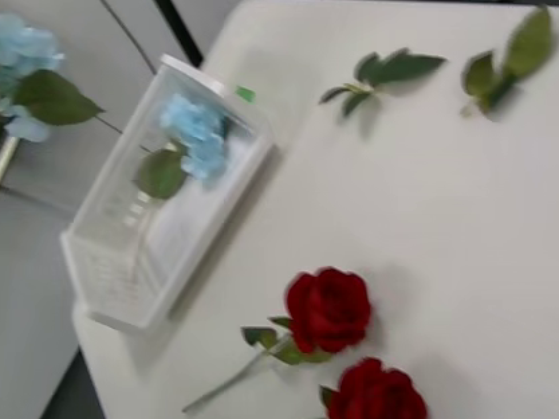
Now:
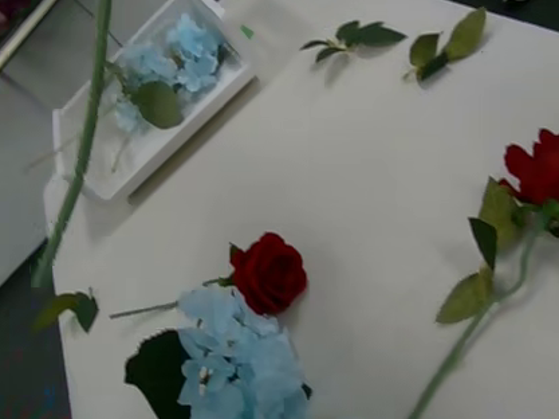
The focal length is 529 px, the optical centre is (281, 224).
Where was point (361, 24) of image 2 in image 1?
[382, 57]
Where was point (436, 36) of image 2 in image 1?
[490, 54]
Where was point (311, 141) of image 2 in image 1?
[368, 213]
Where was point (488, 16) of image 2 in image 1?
[552, 14]
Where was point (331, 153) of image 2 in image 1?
[400, 225]
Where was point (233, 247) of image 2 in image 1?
[325, 390]
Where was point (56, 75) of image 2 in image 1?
[55, 173]
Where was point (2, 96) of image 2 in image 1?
[6, 207]
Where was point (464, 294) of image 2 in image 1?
out of view
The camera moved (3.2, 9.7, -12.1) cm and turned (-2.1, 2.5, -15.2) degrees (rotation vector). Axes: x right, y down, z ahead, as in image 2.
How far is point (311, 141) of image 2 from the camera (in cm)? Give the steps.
In image 1: (368, 213)
Lens distortion: small
Without the rotation = (368, 213) rotated by (2.1, -2.5, 15.2) degrees = (347, 214)
Disparity in y = 214 - 141 = 73 px
Pixels from centre = 214 - 224 = -10 px
Depth = (focal length · move down - pixels from centre · move ahead) / disparity = (529 · 9.7 - (-10) · (-12.1)) / 73 = (5131.3 - 121) / 73 = 5010.3 / 73 = 68.6 cm
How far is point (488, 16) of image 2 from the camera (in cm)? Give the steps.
In image 1: (552, 14)
Lens distortion: small
Without the rotation = (552, 14) rotated by (2.1, -2.5, 15.2) degrees = (574, 72)
Disparity in x = 574 - 488 = 86 px
Pixels from centre = 574 - 281 = 293 px
Depth = (focal length · move right - pixels from centre · move ahead) / disparity = (529 · 3.2 - 293 · (-12.1)) / 86 = (1692.8 - (-3545.3)) / 86 = 5238.1 / 86 = 60.9 cm
